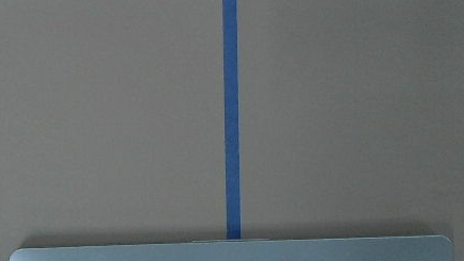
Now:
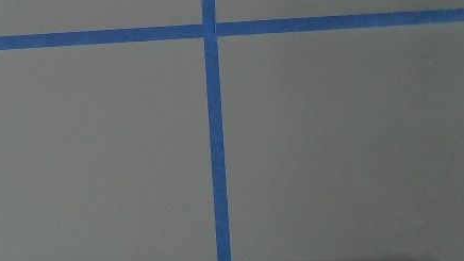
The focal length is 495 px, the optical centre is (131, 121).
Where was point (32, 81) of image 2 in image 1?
[41, 25]
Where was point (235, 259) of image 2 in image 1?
[244, 216]
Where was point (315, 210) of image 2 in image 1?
[329, 170]
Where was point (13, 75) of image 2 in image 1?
[21, 17]
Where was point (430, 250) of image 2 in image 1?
[443, 215]
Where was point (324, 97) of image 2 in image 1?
[344, 54]
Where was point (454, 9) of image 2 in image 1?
out of view
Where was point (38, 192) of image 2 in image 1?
[44, 141]
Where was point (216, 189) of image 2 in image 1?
[228, 144]
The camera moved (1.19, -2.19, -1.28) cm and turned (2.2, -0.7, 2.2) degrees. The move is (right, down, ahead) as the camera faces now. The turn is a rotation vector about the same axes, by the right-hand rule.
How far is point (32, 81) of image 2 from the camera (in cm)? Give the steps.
Match in image 1: (41, 25)
Lens distortion: small
Without the rotation = (41, 25) rotated by (-2.2, 0.7, -2.2) degrees = (45, 48)
Parallax in y = 48 − 81 = -33 px
Pixels from centre = 48 − 121 = -73 px
Depth = (focal length × move down − pixels from centre × move ahead) ÷ parallax = (495 × (-2.19) − (-73) × (-1.28)) ÷ (-33) = (-1084.05 − 93.44) ÷ (-33) = -1177.49 ÷ (-33) = 35.7 cm
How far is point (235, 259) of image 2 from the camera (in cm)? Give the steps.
Match in image 1: (244, 216)
Lens distortion: small
Without the rotation = (244, 216) rotated by (-2.2, 0.7, -2.2) degrees = (255, 232)
Parallax in y = 232 − 259 = -27 px
Pixels from centre = 232 − 121 = 111 px
Depth = (focal length × move down − pixels from centre × move ahead) ÷ parallax = (495 × (-2.19) − 111 × (-1.28)) ÷ (-27) = (-1084.05 − (-142.08)) ÷ (-27) = -941.97 ÷ (-27) = 34.9 cm
